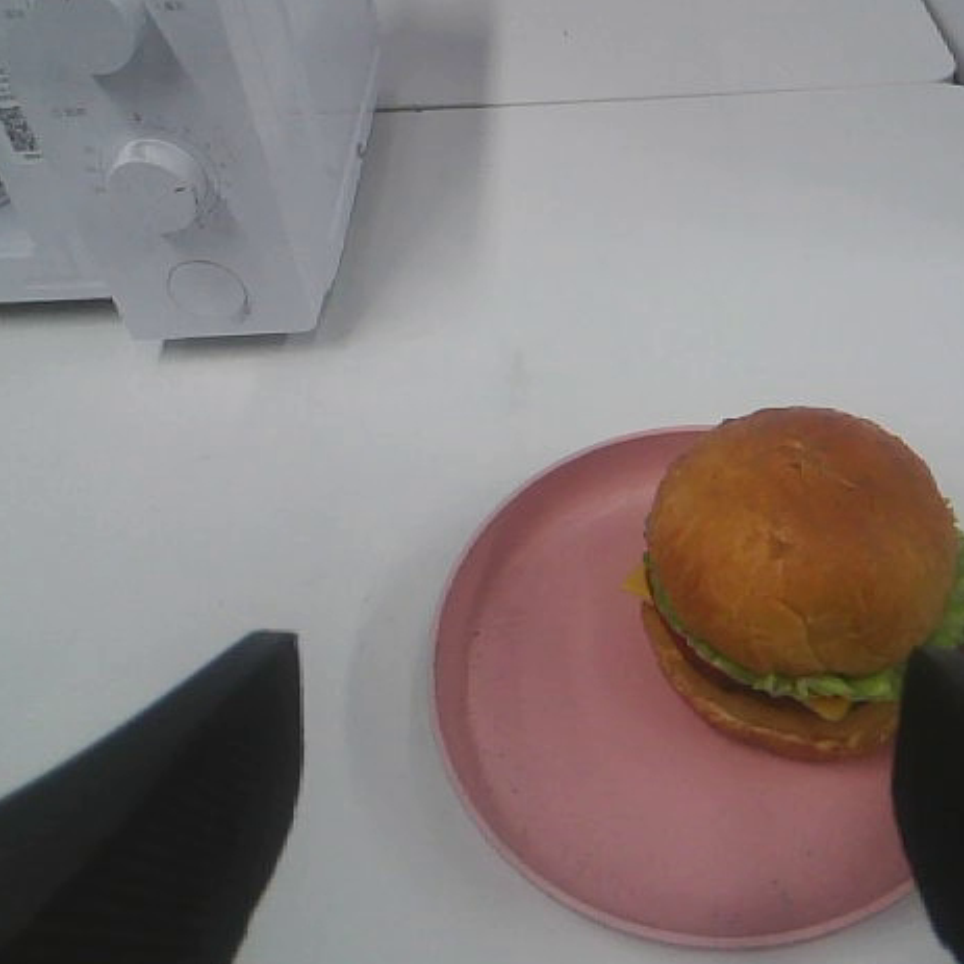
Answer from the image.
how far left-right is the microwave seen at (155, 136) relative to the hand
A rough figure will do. Left: 18 centimeters
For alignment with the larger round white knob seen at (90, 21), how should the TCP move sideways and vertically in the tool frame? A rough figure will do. Left: 19 centimeters and up: 8 centimeters
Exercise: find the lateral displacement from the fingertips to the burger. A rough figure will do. Right: 6 centimeters
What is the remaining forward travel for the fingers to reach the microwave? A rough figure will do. About 36 centimeters
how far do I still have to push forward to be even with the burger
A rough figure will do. About 17 centimeters
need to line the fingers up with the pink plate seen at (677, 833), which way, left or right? Right
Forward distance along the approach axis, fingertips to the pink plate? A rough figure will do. About 17 centimeters
